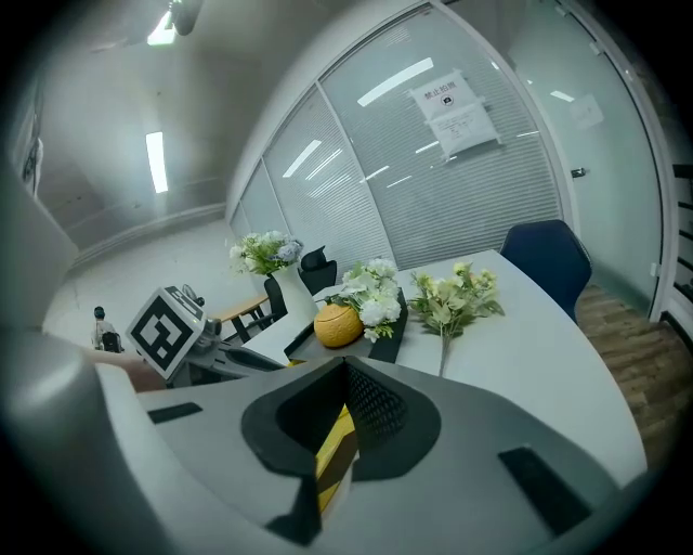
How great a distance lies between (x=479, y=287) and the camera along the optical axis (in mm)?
300

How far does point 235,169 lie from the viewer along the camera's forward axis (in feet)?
7.151

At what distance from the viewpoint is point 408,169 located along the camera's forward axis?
861 millimetres

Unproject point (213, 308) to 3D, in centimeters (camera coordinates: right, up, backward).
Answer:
(-281.2, -67.3, -287.5)

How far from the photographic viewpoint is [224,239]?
10.421 feet

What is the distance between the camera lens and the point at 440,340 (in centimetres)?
28.4

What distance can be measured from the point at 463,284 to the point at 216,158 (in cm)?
389.3

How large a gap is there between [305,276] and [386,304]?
1245 mm

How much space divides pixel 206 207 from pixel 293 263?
3936 mm

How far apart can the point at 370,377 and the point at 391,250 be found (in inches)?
44.36

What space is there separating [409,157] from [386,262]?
90.0cm

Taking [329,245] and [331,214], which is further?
[329,245]

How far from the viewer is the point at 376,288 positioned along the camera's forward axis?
12.03 inches

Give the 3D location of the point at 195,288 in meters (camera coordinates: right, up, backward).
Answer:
(-3.171, -0.258, -2.704)

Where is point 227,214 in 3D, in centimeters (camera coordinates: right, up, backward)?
(-262.4, 138.1, -302.3)

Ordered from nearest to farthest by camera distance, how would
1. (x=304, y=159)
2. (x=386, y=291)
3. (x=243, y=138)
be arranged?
1. (x=386, y=291)
2. (x=304, y=159)
3. (x=243, y=138)

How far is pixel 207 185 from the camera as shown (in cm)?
251.8

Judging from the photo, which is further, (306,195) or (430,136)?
(306,195)

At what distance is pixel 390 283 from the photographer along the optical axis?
1.048 feet

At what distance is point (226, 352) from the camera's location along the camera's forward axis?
16.8 cm

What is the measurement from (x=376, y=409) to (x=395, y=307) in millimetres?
222

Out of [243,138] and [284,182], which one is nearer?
[284,182]

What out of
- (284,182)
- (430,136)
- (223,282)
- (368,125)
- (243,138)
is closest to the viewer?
(430,136)
